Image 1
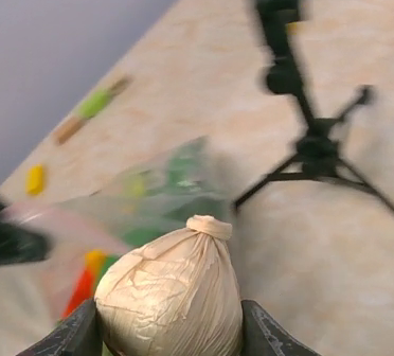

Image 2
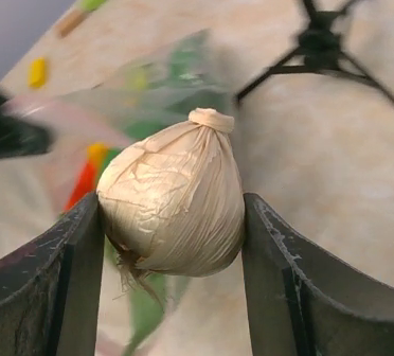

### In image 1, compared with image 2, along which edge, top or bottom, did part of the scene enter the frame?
top

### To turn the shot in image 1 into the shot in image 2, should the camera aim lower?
yes

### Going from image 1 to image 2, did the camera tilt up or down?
down

